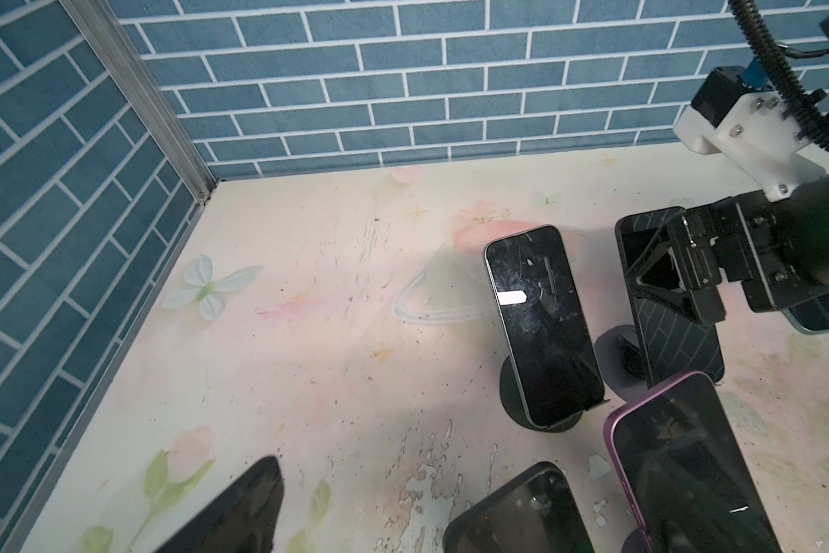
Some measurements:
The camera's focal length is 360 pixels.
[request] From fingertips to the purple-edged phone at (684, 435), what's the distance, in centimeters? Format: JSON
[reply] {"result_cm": 17.1}
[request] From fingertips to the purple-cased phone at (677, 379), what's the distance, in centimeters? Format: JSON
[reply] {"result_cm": 16.7}
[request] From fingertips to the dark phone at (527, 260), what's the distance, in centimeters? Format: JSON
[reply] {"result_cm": 22.3}
